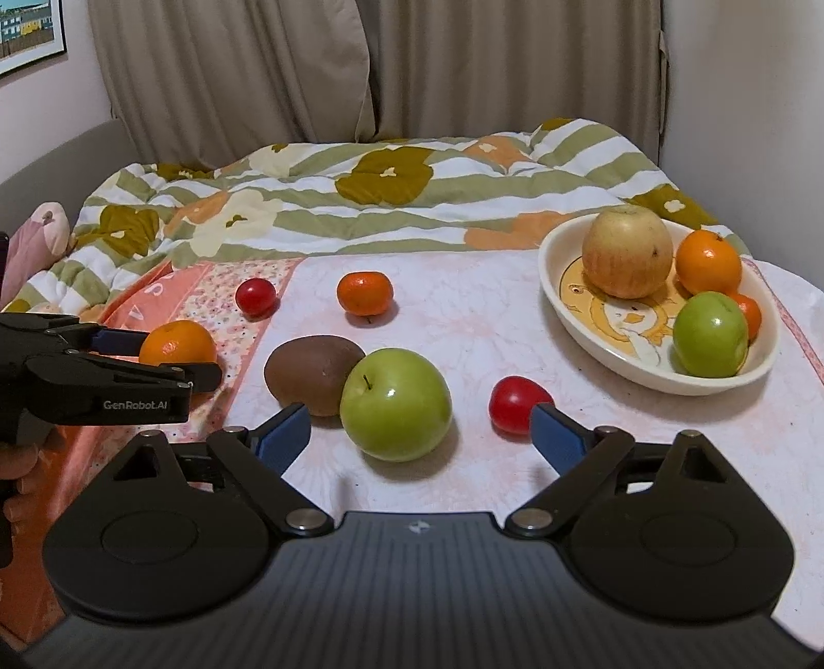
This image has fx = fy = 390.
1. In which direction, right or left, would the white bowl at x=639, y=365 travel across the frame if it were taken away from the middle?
Right.
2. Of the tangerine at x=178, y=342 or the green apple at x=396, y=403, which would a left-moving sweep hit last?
The tangerine.
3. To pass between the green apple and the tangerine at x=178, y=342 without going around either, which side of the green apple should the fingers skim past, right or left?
Left.
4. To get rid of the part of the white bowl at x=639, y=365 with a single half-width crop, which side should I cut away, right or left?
Right.
